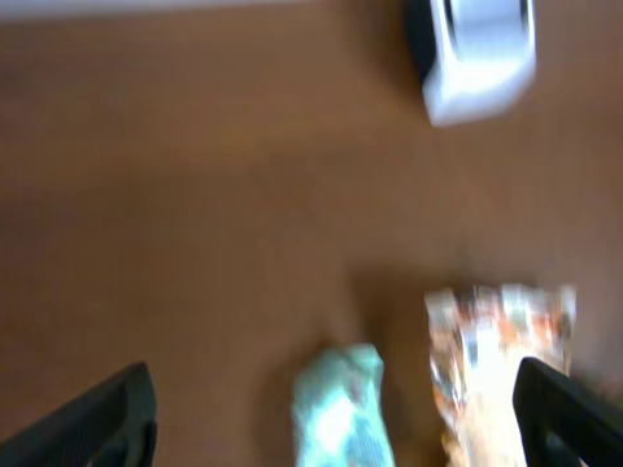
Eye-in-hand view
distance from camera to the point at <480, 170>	380 millimeters
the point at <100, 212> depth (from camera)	337 millimeters
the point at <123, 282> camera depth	331 millimeters
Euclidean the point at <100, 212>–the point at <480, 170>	325 millimeters
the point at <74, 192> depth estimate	336 millimeters
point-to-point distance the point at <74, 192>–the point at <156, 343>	133 millimeters
